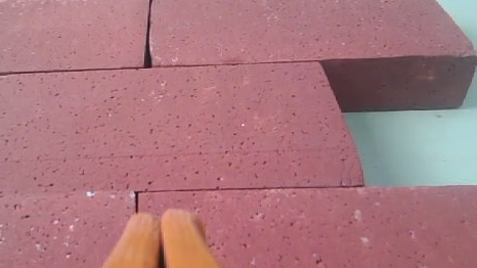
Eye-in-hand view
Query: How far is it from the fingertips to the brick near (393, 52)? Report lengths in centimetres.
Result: 30.3 cm, roughly.
